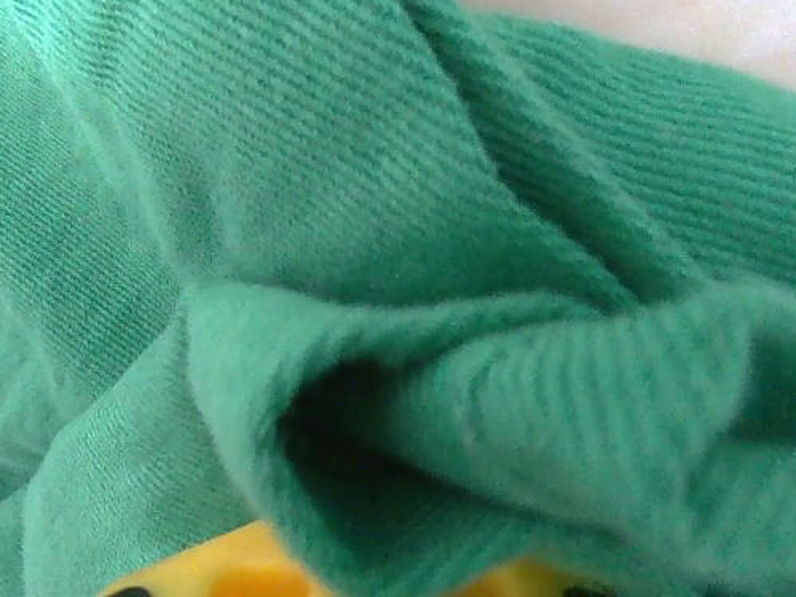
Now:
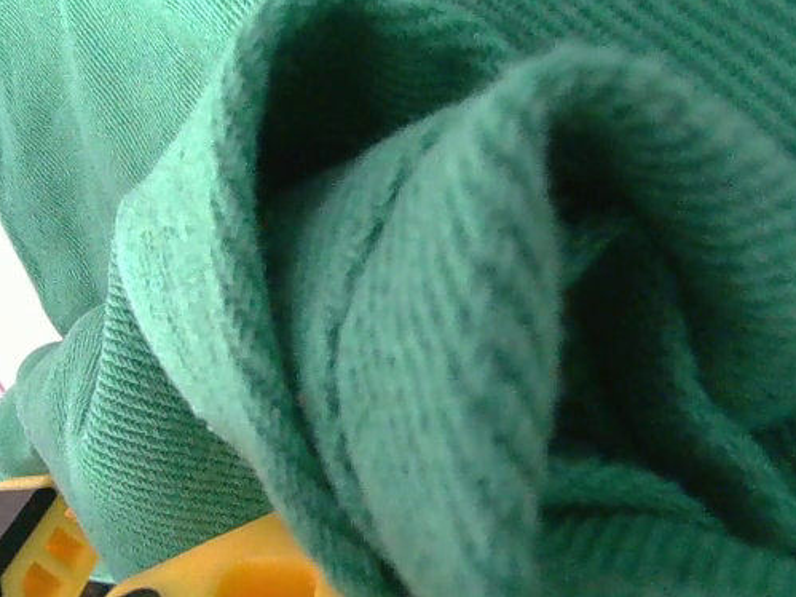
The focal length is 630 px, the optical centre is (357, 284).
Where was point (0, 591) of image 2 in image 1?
out of view
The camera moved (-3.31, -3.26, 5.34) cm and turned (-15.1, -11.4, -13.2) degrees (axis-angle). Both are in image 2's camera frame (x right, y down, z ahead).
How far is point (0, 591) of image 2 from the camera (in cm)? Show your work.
Same point in image 1: out of view, so can't triangulate
Depth by eye: about 14.1 cm
